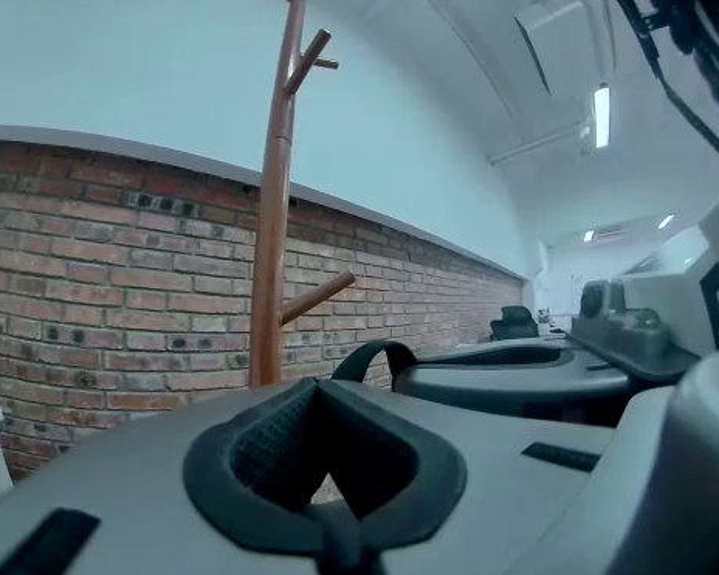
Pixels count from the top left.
Prompt: What is the direct line distance between the rack at (273,213) and point (459,281)?
Response: 1811 mm

Prompt: What is the direct line distance between point (262,65) and point (144,143)?
Response: 560 mm

Prompt: What is the direct line distance between point (275,326) and point (504,281)?
Response: 3223 mm

Prompt: What is the direct line distance between point (420,282) and point (399,172)?
Response: 640 mm

Prompt: For this image, determine the depth of the rack at (273,213).
Response: 224 mm

Prompt: Under 2000 mm from the camera, point (504,281)? Reply YES or NO.
Response: NO

Prompt: Range to point (275,326)?
Response: 218 mm

Prompt: Determine whether point (262,65) or point (144,143) is closer to the camera.
Response: point (144,143)

